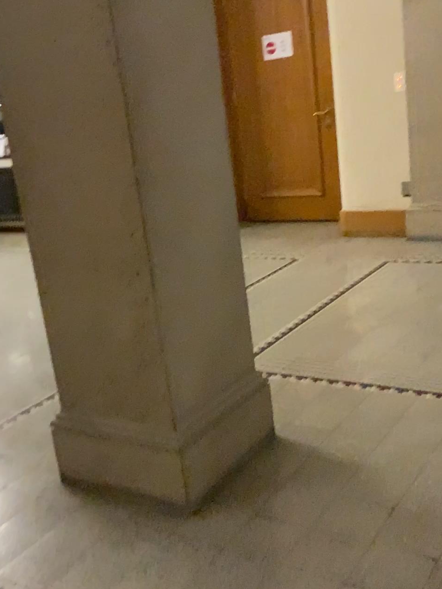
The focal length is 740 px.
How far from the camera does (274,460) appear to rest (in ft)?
9.03

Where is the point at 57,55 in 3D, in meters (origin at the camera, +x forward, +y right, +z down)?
(2.28, -0.51, -0.74)

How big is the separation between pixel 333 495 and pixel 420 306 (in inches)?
76.7

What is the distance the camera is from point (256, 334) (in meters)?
4.11

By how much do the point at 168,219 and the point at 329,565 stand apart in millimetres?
1145

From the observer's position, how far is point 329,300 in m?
4.50

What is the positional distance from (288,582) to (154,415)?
0.70 m

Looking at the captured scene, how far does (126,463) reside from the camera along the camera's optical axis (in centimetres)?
262

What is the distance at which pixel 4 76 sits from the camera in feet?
7.94

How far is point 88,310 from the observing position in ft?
8.34

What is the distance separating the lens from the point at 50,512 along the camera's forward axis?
259cm

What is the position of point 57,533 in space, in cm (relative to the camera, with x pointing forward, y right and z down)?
(246, -54, 79)

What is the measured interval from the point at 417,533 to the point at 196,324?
0.96 m

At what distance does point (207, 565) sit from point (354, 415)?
1059 millimetres

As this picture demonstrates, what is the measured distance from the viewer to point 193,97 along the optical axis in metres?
2.43

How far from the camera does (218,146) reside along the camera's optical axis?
2577mm

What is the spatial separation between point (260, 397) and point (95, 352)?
2.18ft

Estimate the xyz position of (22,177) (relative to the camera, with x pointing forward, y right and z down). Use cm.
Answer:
(256, -69, -41)
